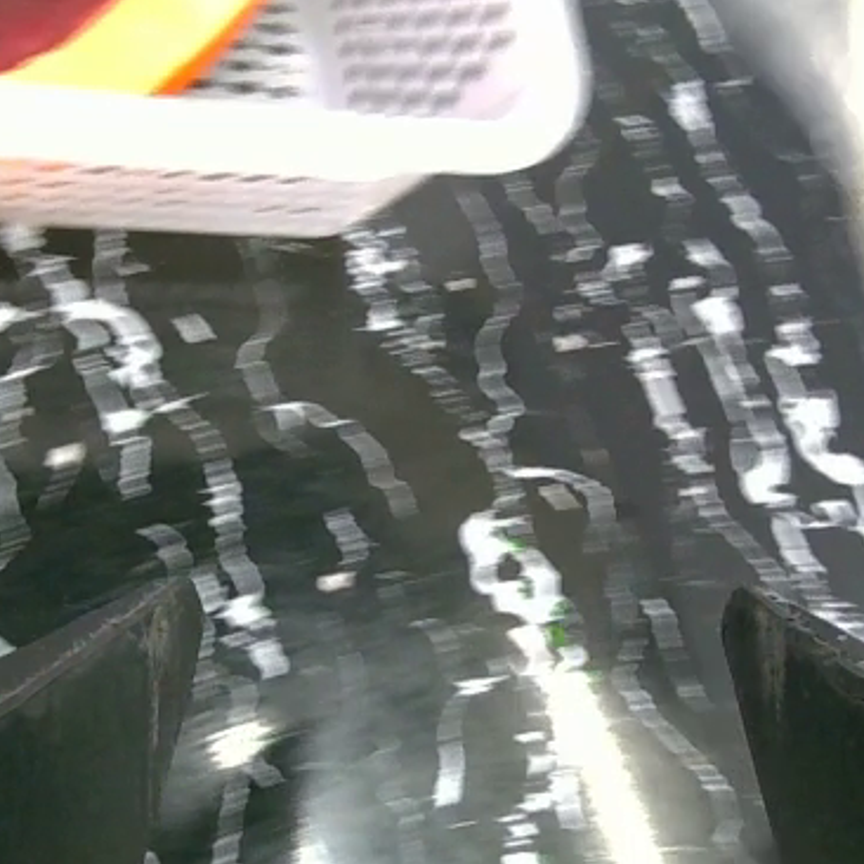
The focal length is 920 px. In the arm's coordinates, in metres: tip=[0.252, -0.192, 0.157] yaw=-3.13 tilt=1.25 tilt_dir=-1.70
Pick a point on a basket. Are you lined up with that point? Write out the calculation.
Basket: at (414, 50)
Spot straight below the gripper: (272, 716)
Offset right in the picture ≈ 0.016 m
Offset up in the picture ≈ 0.210 m
Picture right, in the arm's axes = (cos(yaw), sin(yaw)) = (cos(-3.13), sin(-3.13)) = (-1.000, -0.012)
Picture up, in the arm's axes = (-sin(yaw), cos(yaw)) = (0.012, -1.000)
Move = offset right * picture right + offset up * picture up = 0.016 * (-1.000, -0.012) + 0.210 * (0.012, -1.000) = (-0.013, -0.210) m
Goal = tip + move = (0.252, -0.192) + (-0.013, -0.210) = (0.239, -0.402) m
Distance to move = sqrt((-0.013)^2 + (-0.210)^2) = 0.210 m
Lined up (within 0.02 m)? 0.210 >= 0.02, so no
